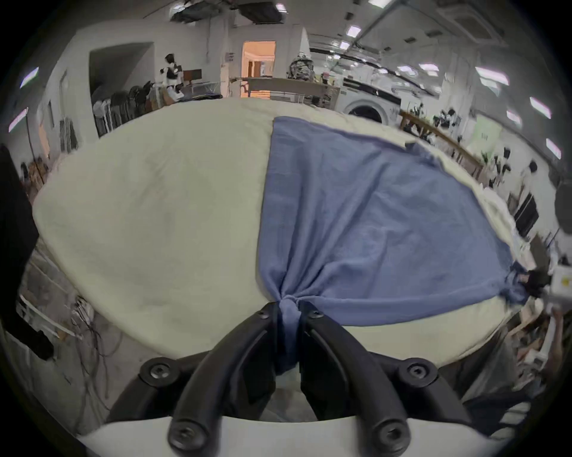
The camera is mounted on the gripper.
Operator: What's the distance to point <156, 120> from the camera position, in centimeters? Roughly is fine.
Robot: 42 cm.
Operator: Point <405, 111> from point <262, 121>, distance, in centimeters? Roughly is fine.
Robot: 159 cm.
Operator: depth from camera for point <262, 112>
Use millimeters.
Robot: 459 mm.
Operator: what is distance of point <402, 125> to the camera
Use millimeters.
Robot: 1228 mm.
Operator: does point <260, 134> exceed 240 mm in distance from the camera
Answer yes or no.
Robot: Yes.
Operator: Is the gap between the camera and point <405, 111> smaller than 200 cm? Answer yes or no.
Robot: Yes.
